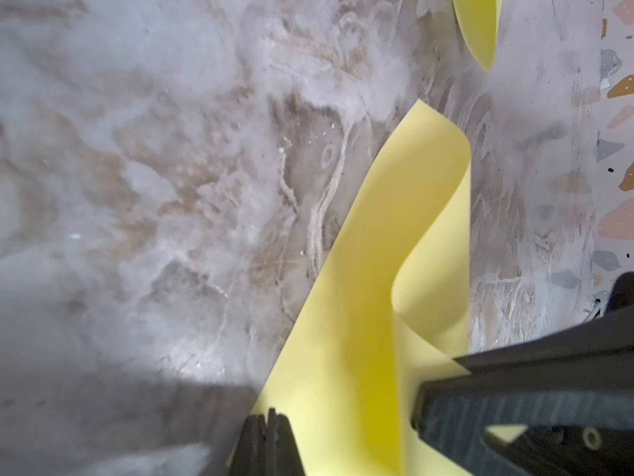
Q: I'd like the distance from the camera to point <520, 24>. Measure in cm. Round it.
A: The camera is 26 centimeters from point <520, 24>.
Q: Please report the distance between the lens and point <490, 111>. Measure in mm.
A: It's roughly 224 millimeters from the lens.
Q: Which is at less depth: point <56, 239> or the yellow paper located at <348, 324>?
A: It's point <56, 239>.
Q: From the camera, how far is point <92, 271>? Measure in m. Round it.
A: About 0.06 meters.
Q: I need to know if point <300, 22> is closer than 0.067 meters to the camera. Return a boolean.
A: False
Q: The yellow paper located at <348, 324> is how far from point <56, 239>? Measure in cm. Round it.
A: About 10 centimeters apart.
